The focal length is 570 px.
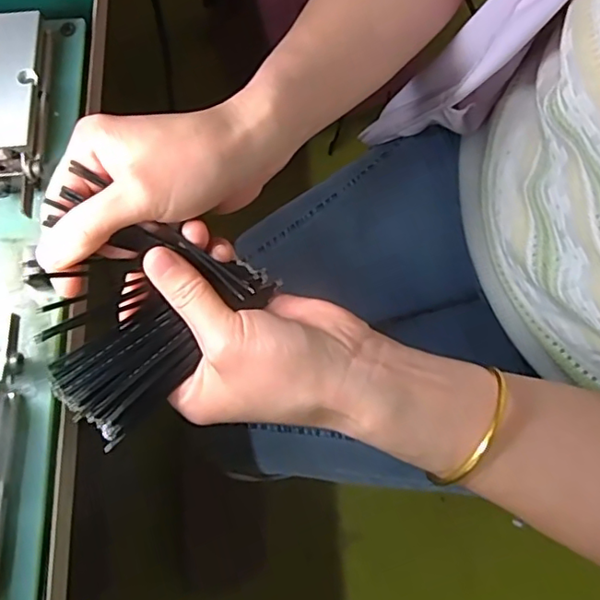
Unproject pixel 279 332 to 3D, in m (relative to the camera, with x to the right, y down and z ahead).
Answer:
(-0.009, 0.011, 0.243)

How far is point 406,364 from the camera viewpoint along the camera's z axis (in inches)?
10.45

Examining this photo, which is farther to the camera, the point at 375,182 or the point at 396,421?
the point at 375,182

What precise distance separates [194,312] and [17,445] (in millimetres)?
87

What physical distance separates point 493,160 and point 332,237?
15.0 centimetres

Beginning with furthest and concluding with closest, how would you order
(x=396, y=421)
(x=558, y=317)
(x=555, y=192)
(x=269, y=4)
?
(x=269, y=4) > (x=558, y=317) > (x=555, y=192) > (x=396, y=421)

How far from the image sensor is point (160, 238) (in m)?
0.24

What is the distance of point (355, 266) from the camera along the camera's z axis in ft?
1.63

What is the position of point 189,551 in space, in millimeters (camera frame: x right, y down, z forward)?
(-170, 364, 913)

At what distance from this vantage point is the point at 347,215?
495 millimetres

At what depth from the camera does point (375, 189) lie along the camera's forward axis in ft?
1.62

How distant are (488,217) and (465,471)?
0.20 metres

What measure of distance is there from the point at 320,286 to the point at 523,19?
0.912ft

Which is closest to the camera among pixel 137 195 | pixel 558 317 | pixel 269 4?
pixel 137 195

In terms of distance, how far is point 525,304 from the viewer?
1.293 ft

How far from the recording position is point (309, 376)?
24.0 cm

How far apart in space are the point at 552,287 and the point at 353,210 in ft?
0.66

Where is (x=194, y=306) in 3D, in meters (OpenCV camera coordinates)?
(-0.046, 0.001, 0.243)

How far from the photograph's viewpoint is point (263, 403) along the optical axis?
0.25 m

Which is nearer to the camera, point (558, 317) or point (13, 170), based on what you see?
point (13, 170)

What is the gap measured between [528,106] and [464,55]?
63 mm

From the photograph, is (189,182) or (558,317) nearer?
(189,182)

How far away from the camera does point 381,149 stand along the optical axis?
1.668ft
